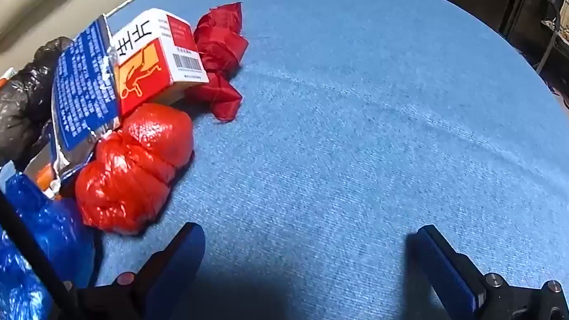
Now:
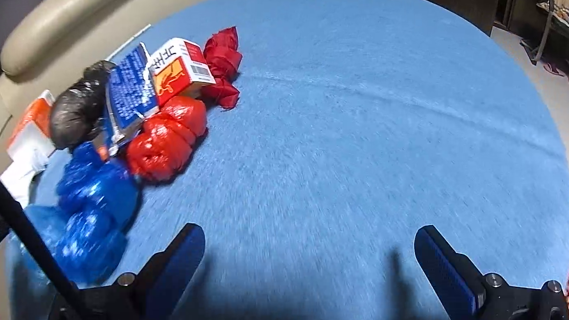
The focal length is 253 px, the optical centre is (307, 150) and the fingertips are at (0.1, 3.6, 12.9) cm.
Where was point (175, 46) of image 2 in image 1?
[151, 21]
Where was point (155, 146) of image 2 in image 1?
[111, 192]
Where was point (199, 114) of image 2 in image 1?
[181, 136]
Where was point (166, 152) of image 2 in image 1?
[128, 200]
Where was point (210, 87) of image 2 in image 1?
[200, 88]
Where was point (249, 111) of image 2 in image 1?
[256, 128]
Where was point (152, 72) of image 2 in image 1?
[114, 61]
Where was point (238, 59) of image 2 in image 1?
[242, 47]
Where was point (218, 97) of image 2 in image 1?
[212, 101]
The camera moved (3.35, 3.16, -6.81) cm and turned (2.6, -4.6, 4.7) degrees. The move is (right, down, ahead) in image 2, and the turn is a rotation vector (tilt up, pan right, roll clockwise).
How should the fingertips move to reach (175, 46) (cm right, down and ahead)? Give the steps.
Match in image 1: (151, 21)
Lens distortion: too large to triangulate
Depth ≈ 17.2 cm
Right of the camera ≈ -10.7 cm
Down from the camera ≈ -8.5 cm
Offset = (right, down, depth) - fingertips = (-10.7, -8.5, 17.2) - (0.1, 3.6, 12.9) = (-10.8, -12.1, 4.3) cm
Between the fingers? no
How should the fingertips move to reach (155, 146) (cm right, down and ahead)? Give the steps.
Match in image 1: (111, 192)
Lens distortion: too large to triangulate
Depth ≈ 15.7 cm
Right of the camera ≈ -10.9 cm
Down from the camera ≈ -0.3 cm
Offset = (right, down, depth) - fingertips = (-10.9, -0.3, 15.7) - (0.1, 3.6, 12.9) = (-11.0, -3.9, 2.8) cm
Between the fingers? no
